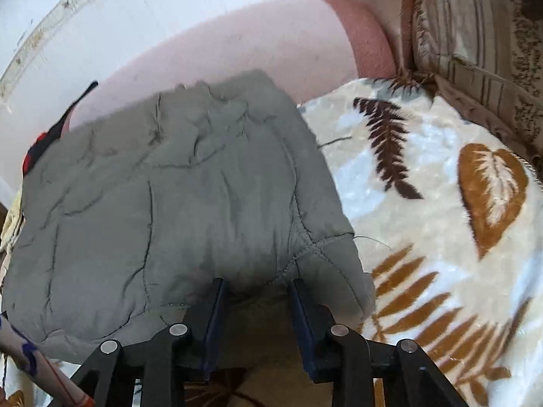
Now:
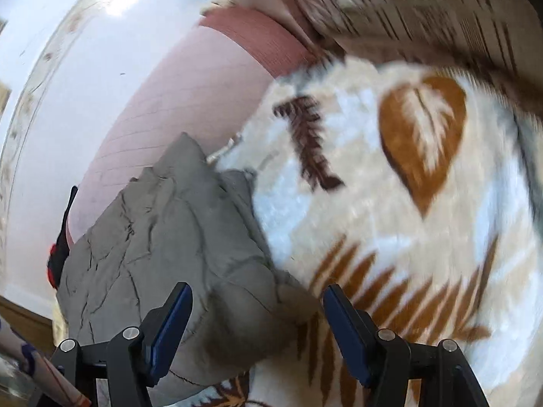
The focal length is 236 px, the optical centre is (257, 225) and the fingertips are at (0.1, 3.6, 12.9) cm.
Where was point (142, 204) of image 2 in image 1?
[185, 114]
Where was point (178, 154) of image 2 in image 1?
[252, 85]
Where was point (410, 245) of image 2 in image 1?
[465, 279]
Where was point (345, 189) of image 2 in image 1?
[420, 204]
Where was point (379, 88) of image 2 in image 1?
[463, 138]
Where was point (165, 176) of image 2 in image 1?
[227, 98]
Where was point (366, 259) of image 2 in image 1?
[427, 276]
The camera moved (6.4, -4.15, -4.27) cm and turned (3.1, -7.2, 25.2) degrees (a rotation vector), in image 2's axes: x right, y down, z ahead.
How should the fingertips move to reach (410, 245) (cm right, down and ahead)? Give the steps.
Match in image 1: (465, 279)
Lens distortion: too large to triangulate
Depth ≈ 14.0 cm
Right of the camera ≈ 10.8 cm
Down from the camera ≈ 1.4 cm
Offset = (right, down, depth) - fingertips = (10.8, 1.4, 14.0) - (0.1, 3.6, 12.9) = (10.7, -2.2, 1.1) cm
Between the fingers? no
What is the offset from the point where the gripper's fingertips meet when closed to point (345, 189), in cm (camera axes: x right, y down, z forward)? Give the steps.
Match in image 1: (420, 204)
Lens distortion: too large to triangulate
Depth ≈ 19.4 cm
Right of the camera ≈ 7.7 cm
Down from the camera ≈ -3.1 cm
Offset = (right, down, depth) - fingertips = (7.7, -3.1, 19.4) - (0.1, 3.6, 12.9) = (7.6, -6.7, 6.5) cm
Between the fingers? no
